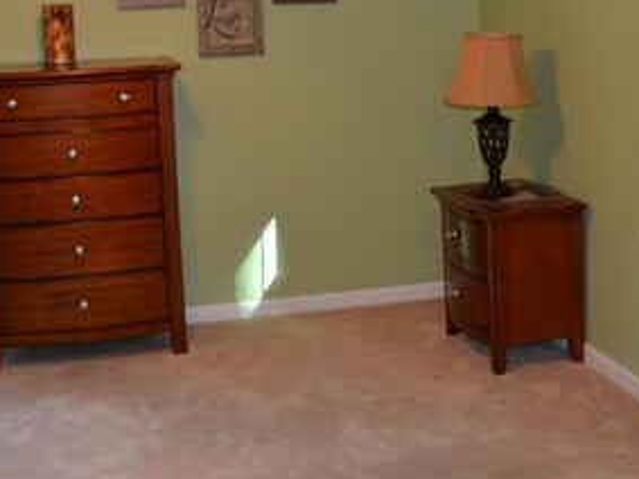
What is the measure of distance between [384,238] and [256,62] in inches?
41.0

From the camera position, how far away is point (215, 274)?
508cm

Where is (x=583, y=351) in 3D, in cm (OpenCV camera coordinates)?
(104, 44, 433)

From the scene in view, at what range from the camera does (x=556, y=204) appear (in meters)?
4.20

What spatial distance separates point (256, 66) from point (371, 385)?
1.60 meters

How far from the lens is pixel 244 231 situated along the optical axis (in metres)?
5.07

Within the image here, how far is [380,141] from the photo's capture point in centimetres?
513

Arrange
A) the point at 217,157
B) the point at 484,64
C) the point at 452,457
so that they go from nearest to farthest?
the point at 452,457, the point at 484,64, the point at 217,157

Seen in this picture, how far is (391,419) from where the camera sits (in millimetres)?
3859

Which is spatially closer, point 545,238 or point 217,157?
point 545,238

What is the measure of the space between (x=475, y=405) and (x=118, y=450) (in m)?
1.24

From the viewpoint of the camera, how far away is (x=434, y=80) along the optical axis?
5.13 metres

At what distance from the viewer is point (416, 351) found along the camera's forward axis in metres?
4.53

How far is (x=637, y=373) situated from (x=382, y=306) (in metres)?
1.49

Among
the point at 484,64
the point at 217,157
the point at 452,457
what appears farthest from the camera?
the point at 217,157

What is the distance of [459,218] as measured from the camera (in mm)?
4395

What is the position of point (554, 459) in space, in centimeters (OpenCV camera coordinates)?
(74, 69, 350)

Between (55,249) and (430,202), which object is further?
(430,202)

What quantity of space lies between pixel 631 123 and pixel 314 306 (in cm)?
189

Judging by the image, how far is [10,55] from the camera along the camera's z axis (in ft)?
15.5

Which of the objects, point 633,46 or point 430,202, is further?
point 430,202

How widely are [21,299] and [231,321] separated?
3.30 feet

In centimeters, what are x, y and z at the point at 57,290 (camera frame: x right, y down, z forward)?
(-105, 20, 447)
